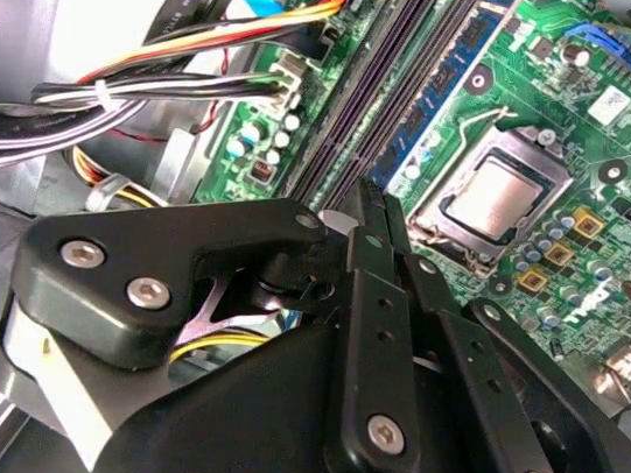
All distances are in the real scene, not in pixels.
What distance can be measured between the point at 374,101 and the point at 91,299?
0.487 feet

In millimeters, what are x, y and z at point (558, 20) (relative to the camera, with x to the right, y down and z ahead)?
(91, -81, 169)

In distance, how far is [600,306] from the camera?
0.767 feet

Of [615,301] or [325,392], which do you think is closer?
[325,392]

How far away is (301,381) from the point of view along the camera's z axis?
0.251ft

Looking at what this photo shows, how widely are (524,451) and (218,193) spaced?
18.0cm

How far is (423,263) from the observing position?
0.134 meters

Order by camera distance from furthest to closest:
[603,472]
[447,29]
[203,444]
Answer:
[447,29], [603,472], [203,444]

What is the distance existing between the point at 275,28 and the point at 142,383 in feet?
0.365

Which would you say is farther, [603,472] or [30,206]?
[30,206]

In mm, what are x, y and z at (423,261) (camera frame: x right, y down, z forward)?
(32, 7, 134)

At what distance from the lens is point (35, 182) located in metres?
0.179

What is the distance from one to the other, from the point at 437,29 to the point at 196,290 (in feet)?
0.446

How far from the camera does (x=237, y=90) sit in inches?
6.08

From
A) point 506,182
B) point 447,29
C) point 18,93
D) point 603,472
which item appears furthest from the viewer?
point 18,93

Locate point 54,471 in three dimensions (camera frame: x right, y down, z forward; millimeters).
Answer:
(-118, 106, 210)

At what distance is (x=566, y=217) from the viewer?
0.203 meters

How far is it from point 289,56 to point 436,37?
0.186 ft

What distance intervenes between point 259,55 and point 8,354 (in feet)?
0.488

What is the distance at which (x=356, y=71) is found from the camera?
0.180m

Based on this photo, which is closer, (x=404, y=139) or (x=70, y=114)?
(x=70, y=114)

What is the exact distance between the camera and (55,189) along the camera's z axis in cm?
19.9

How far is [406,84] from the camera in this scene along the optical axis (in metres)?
0.185
